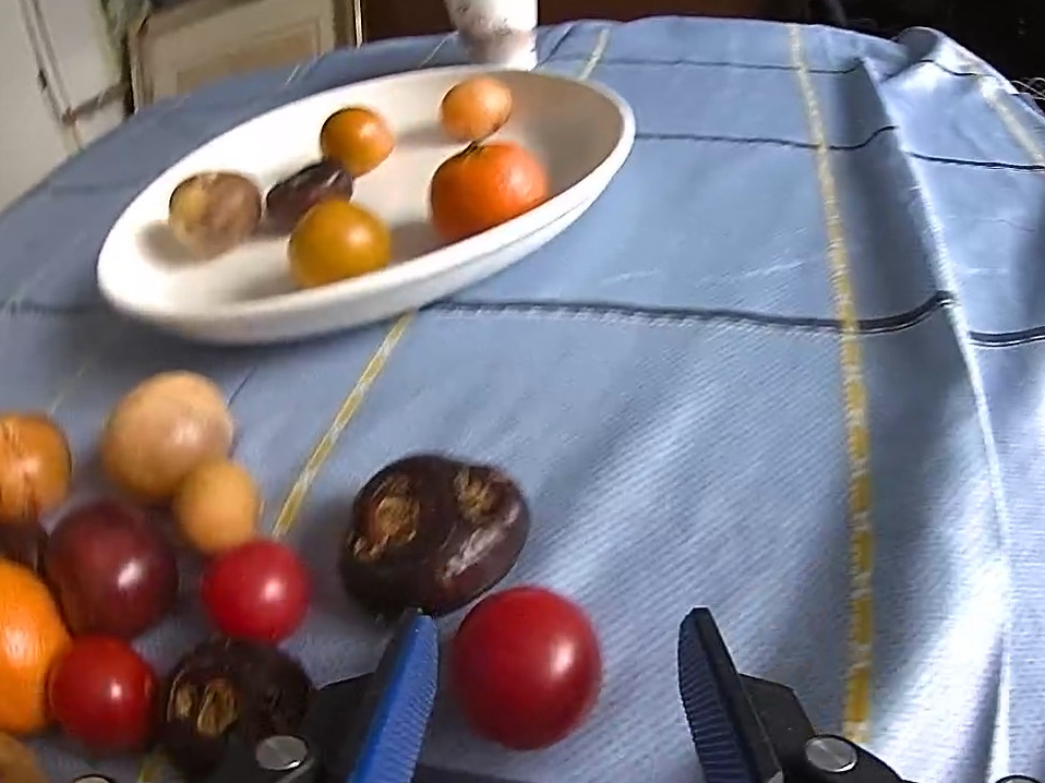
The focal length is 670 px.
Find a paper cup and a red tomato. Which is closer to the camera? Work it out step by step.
Paper cup: pixel (491, 1), depth: about 40.1 cm
Red tomato: pixel (528, 670), depth: about 12.2 cm
Compare the depths: 12.2 < 40.1
Closer to the camera: red tomato
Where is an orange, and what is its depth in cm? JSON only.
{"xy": [491, 183], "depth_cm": 22.4}
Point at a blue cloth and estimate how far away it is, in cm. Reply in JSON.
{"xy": [867, 375], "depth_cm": 19.7}
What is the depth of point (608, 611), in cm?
15.6
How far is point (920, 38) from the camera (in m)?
0.446
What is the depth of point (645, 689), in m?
0.142
